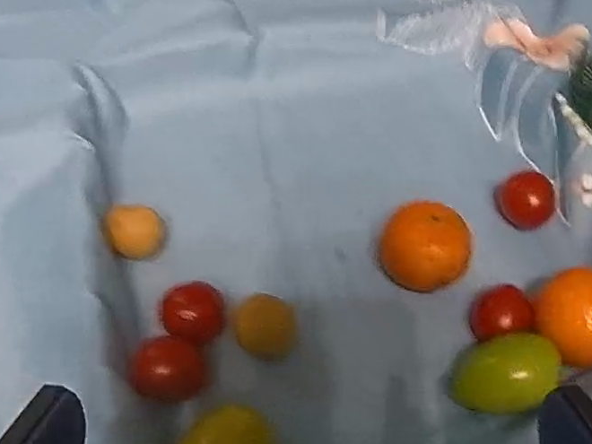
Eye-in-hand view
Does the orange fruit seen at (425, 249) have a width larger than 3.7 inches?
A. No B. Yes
A.
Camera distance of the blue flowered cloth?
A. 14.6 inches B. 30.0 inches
A.
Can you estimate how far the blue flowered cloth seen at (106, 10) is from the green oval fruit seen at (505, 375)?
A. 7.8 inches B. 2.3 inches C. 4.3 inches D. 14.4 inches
D.
